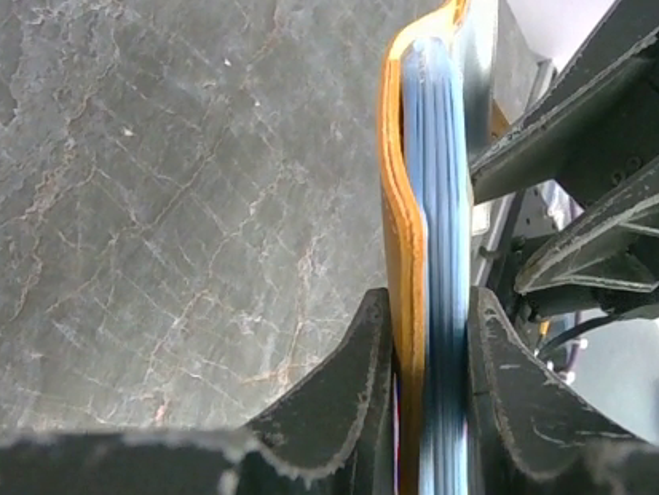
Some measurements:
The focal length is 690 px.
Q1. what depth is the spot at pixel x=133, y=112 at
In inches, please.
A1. About 11.4 in.

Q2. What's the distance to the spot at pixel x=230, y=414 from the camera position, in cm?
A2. Roughly 29.6 cm from the viewpoint.

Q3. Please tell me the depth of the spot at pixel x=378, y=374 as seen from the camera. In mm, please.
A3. It's 98 mm away.

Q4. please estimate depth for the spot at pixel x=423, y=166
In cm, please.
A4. 12.2 cm or so.

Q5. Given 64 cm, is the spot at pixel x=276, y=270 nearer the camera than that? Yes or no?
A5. Yes.

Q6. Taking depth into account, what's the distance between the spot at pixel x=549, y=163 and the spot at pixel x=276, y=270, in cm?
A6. That's roughly 15.2 cm.

